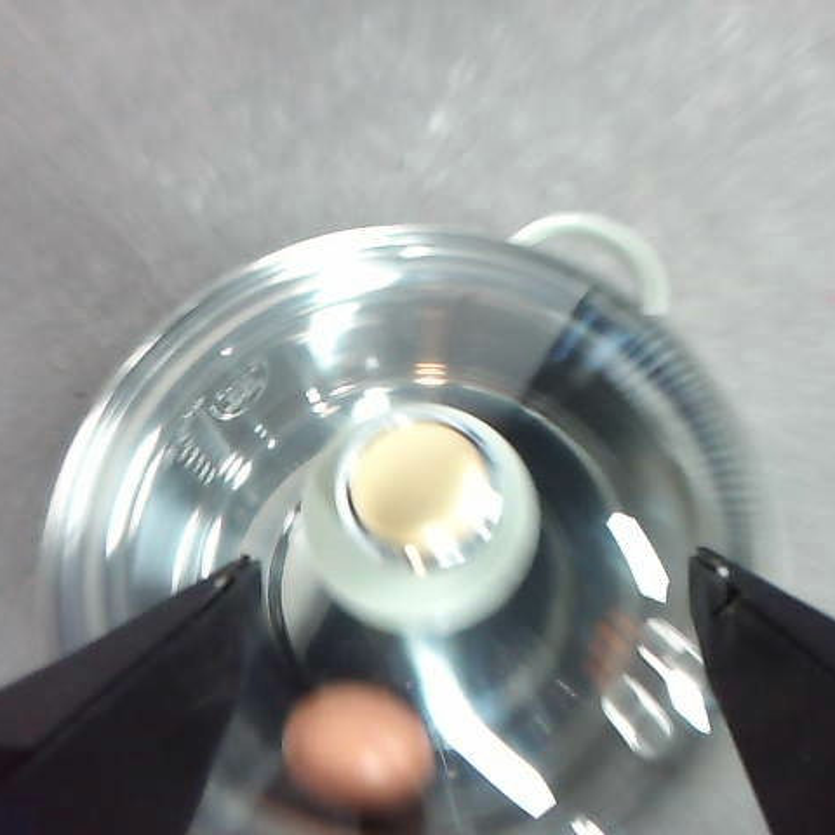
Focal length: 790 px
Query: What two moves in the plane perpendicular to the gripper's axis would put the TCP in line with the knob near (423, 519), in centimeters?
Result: To line the gripper up with the knob near (423, 519) in its own frame, it should move 1.4cm left and 2.9cm down.
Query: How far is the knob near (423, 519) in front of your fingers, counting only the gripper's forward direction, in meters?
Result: In the gripper's forward direction, the gap from the tips to the knob near (423, 519) measures 0.077m.
